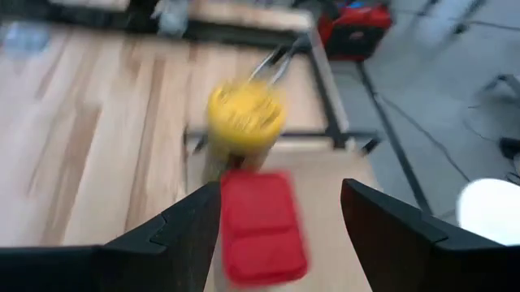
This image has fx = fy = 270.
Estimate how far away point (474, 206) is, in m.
0.68
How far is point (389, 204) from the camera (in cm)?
8.1
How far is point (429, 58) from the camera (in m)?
2.39
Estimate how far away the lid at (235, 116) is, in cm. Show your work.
Actual span ≈ 4.7 cm
Opposite edges: (208, 120), (284, 111)
Span in the image = √((284 − 208)² + (120 − 111)²) = 77 px
Distance from the camera = focal length × actual span / span in the image = 270 × 4.7 / 77 = 16.5 cm
